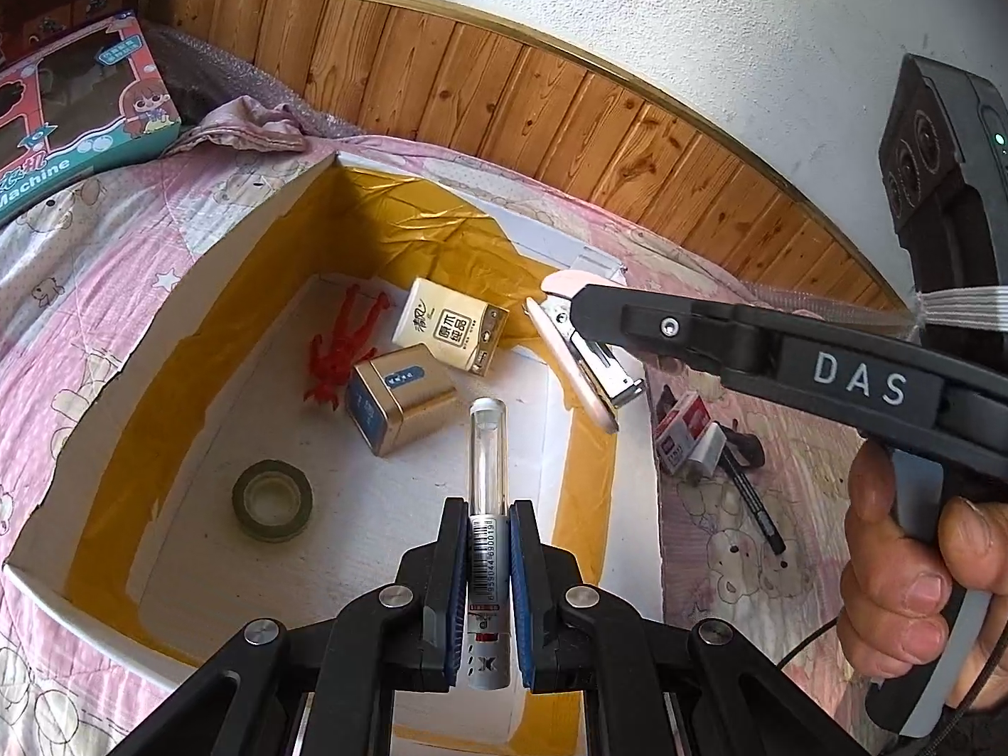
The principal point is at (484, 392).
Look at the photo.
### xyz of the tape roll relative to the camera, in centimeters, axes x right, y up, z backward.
(-12.3, -5.6, -22.6)

